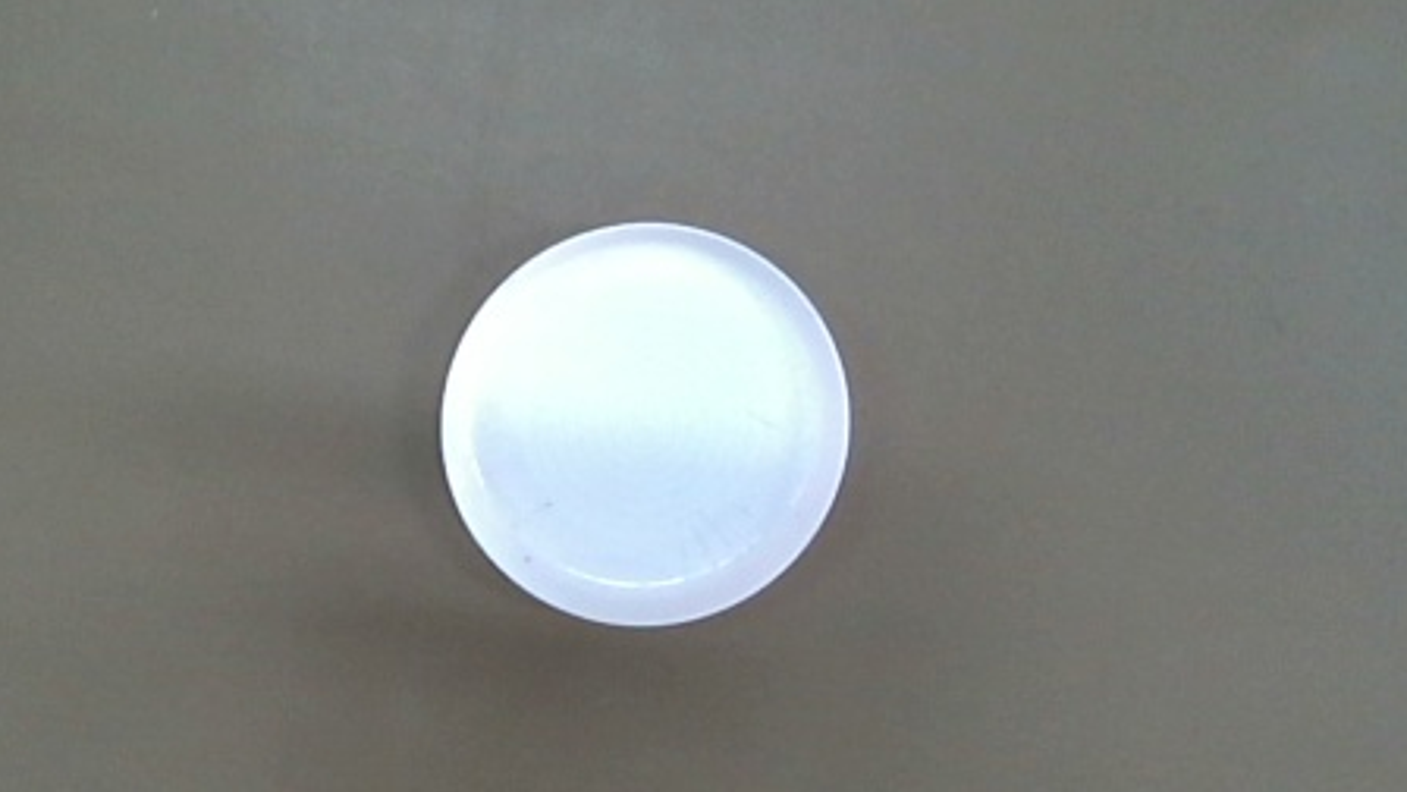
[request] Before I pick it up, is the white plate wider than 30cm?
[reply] No.
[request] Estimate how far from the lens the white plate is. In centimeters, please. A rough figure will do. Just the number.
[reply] 56
